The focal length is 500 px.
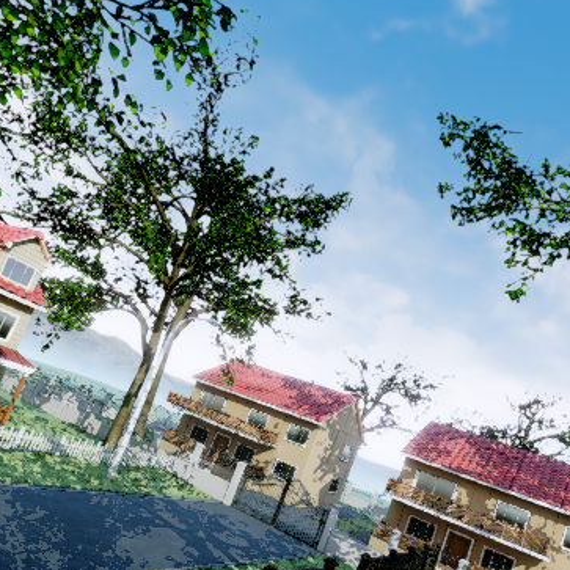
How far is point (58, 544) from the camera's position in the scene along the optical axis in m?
13.2

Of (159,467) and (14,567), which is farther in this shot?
(159,467)

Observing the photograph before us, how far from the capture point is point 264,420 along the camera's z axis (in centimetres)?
4036

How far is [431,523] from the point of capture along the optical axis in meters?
31.5

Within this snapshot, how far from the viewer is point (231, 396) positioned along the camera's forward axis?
42.7 meters

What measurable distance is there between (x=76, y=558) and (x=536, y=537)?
27711 mm

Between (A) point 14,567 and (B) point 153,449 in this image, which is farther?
(B) point 153,449

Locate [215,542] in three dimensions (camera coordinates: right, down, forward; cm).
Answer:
(-276, 1042, 1898)

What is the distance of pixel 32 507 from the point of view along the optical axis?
15.4 m

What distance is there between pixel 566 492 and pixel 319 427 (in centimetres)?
1732

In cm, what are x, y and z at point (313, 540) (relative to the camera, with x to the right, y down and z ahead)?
(152, 1358, 2479)

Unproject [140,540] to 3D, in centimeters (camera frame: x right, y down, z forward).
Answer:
(-484, 866, 1593)

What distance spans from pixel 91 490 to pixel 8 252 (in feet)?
37.9

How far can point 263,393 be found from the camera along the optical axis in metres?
41.8

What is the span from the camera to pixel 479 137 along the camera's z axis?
103 feet

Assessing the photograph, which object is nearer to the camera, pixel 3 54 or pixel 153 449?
pixel 3 54

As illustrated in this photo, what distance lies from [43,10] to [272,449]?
125 ft

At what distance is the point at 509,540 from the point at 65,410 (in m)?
31.5

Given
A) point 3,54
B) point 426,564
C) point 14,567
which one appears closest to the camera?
point 3,54

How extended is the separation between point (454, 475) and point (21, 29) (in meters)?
34.7

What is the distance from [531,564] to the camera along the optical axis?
28126 millimetres

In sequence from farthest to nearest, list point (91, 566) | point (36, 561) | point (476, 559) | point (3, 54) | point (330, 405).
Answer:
point (330, 405), point (476, 559), point (91, 566), point (36, 561), point (3, 54)

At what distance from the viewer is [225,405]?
140 ft
